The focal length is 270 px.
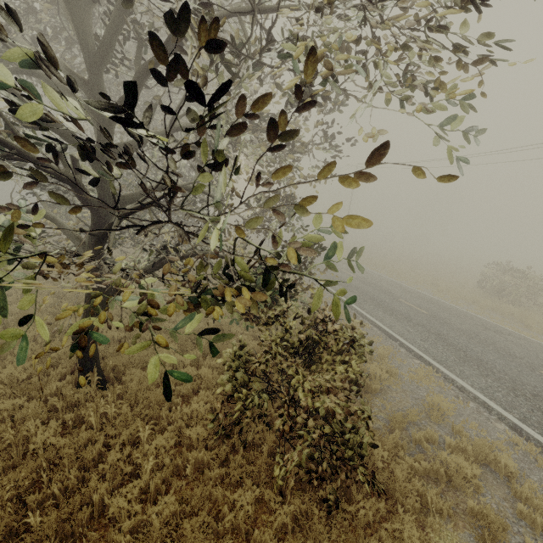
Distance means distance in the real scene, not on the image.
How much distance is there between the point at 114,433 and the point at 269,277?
206 inches

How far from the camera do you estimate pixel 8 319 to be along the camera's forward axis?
367 inches

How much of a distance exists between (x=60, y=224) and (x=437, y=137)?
7.49m

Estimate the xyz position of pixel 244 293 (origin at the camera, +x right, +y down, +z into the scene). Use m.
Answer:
(-0.20, 0.16, 1.99)

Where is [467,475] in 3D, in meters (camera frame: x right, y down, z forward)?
(3.83, 4.00, 5.32)

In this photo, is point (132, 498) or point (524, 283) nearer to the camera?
point (132, 498)

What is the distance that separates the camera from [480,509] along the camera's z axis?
462 centimetres

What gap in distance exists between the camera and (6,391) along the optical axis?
6137 millimetres

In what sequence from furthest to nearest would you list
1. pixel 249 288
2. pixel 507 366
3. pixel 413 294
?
1. pixel 413 294
2. pixel 507 366
3. pixel 249 288

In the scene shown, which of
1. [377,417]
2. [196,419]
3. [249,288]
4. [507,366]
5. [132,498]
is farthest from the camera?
[507,366]

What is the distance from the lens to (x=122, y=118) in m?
1.17

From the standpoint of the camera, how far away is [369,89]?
10.2 feet

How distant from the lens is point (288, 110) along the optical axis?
6.97 m

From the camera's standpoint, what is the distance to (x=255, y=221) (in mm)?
2004

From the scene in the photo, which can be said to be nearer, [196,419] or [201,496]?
[201,496]

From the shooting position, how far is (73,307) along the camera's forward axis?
204 cm

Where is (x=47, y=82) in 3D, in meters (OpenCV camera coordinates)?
(-4.72, -3.98, 5.73)

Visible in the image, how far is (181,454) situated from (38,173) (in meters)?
5.49

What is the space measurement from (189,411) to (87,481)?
194cm

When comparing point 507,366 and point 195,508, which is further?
point 507,366

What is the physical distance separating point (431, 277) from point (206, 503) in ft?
85.4
